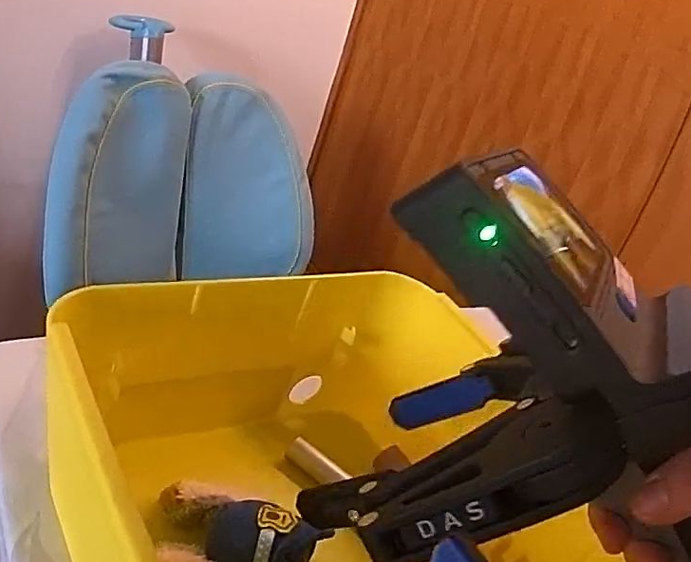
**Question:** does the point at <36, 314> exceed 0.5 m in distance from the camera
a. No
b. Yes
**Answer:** b

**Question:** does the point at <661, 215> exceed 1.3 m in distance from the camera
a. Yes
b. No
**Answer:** b

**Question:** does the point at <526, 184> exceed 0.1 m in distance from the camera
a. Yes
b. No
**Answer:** a

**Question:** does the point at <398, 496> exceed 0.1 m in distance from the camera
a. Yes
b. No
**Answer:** a

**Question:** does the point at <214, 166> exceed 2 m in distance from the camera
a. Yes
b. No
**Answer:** b

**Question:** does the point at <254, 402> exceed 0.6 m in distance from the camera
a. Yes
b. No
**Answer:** b

